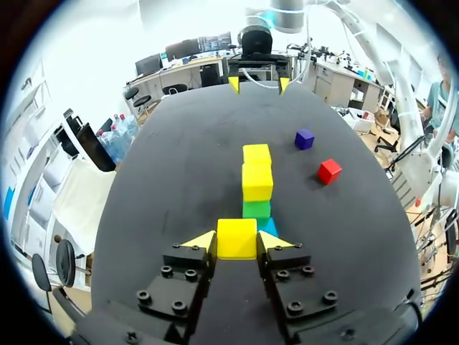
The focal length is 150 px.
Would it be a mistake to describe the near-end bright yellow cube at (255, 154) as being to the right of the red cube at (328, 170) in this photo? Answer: Yes
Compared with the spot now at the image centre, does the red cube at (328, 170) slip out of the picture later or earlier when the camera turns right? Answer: Later
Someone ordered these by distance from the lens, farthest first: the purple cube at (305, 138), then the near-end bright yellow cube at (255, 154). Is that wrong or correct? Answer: Correct
